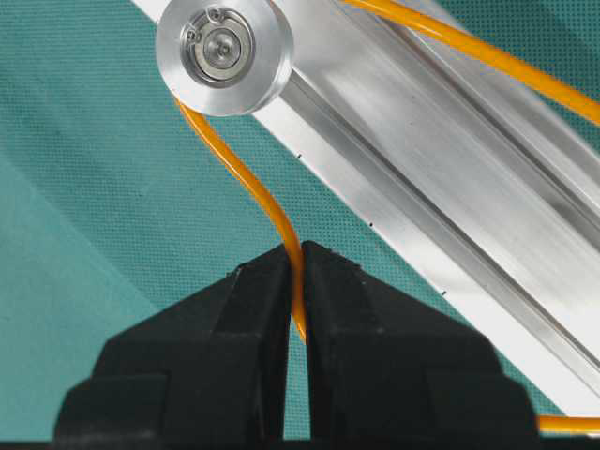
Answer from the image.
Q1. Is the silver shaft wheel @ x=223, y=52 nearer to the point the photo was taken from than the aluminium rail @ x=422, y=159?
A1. Yes

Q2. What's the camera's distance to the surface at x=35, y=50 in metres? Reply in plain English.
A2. The range from the camera to the surface at x=35, y=50 is 0.221 m.

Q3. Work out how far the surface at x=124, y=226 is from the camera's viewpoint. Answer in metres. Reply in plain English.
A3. Looking through the camera, the surface at x=124, y=226 is about 0.237 m away.

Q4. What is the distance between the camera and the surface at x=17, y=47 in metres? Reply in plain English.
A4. The camera sees the surface at x=17, y=47 at a depth of 0.222 m.

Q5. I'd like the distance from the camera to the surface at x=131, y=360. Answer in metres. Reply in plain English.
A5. In this image, the depth of the surface at x=131, y=360 is roughly 0.076 m.

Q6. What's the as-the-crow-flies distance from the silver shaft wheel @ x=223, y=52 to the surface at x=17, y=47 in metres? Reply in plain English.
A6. Measured in 3D, the distance from the silver shaft wheel @ x=223, y=52 to the surface at x=17, y=47 is 0.117 m.

